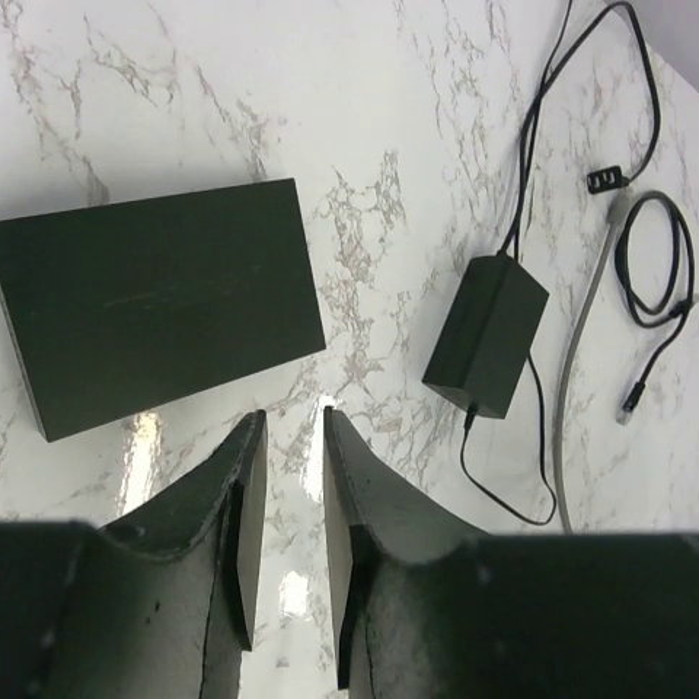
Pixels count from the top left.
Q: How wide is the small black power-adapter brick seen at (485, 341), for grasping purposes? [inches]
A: 2.5
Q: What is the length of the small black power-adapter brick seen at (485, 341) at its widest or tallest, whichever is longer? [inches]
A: 4.3
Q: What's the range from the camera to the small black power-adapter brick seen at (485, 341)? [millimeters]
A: 394
